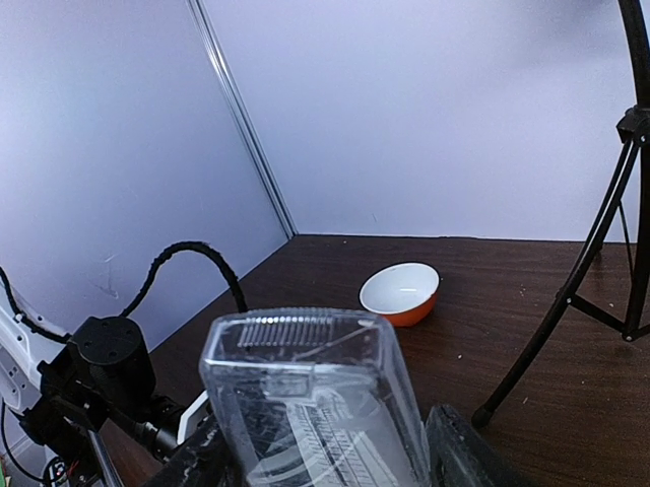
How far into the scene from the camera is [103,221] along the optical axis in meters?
0.641

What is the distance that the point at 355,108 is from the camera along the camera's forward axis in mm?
666

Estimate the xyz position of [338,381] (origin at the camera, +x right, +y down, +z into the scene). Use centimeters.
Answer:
(0.2, 2.6, 6.1)

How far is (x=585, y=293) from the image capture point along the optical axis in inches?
15.24

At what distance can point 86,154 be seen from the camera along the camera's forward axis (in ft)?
1.971

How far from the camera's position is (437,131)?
58.1 centimetres

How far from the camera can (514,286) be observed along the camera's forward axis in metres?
0.466

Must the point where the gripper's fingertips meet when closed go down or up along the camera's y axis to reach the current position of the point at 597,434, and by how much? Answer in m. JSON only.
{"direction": "down", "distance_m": 0.132}

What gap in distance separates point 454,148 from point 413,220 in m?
0.190

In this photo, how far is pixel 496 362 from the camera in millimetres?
364

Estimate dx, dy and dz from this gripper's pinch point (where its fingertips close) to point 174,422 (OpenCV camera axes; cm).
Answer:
(-13.5, 10.1, 15.6)

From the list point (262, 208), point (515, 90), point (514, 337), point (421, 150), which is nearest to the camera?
point (514, 337)

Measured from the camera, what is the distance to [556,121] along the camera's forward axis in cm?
43.5

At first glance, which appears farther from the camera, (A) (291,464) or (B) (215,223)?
(B) (215,223)

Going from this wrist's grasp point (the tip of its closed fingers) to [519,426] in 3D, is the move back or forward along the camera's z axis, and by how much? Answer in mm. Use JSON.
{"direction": "forward", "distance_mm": 187}

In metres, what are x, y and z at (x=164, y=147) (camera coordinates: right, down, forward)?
(-0.393, -0.222, 0.736)

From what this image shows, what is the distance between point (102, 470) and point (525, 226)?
0.823 meters

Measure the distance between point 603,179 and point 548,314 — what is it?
1.110 ft

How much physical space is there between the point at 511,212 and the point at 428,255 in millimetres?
178

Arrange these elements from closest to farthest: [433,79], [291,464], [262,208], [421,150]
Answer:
1. [291,464]
2. [433,79]
3. [421,150]
4. [262,208]

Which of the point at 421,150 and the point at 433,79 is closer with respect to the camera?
the point at 433,79

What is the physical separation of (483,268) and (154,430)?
1.702 ft

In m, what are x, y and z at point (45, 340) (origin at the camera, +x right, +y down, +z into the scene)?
(-0.283, 0.099, 0.253)

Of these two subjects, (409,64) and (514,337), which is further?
(409,64)

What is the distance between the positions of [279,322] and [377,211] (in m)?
0.718

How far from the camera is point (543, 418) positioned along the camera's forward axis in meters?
0.273

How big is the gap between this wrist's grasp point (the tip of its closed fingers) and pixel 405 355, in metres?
0.371
